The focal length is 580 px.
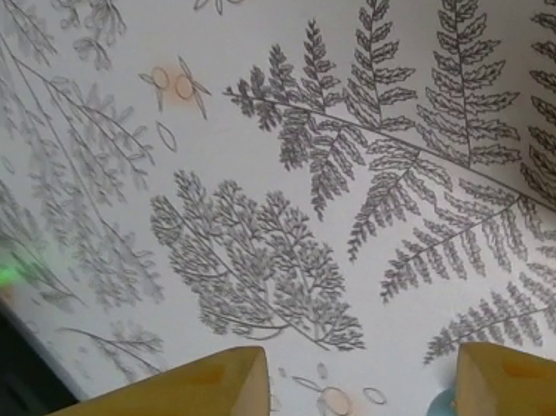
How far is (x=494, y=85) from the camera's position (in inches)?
4.20

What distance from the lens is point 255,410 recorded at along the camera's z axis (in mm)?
88

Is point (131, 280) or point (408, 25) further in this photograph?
point (131, 280)

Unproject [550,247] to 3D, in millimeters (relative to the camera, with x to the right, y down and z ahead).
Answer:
(55, 8, 111)

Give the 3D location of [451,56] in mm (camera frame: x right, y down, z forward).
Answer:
(34, -30, 110)

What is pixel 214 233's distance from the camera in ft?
0.56

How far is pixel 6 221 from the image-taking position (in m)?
0.24

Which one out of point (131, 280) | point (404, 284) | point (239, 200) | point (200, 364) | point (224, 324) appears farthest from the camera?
point (131, 280)

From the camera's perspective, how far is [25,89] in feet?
0.67

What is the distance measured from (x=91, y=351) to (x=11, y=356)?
5.2 cm

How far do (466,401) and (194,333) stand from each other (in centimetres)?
12.1

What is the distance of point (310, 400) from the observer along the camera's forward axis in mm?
172

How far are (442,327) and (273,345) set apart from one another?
0.06m

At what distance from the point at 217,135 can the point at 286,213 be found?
0.094 ft

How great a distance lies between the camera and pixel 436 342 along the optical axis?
137mm

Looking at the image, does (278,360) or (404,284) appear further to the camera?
(278,360)

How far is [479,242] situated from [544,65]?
1.58 inches

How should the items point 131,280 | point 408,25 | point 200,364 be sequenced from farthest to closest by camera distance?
point 131,280, point 408,25, point 200,364

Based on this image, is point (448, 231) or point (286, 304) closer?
point (448, 231)

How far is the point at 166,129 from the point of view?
0.553 ft

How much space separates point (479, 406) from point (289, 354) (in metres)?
0.10

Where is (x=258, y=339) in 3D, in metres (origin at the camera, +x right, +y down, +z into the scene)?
(-0.005, 0.038, 0.176)

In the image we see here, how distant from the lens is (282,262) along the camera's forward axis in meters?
0.16
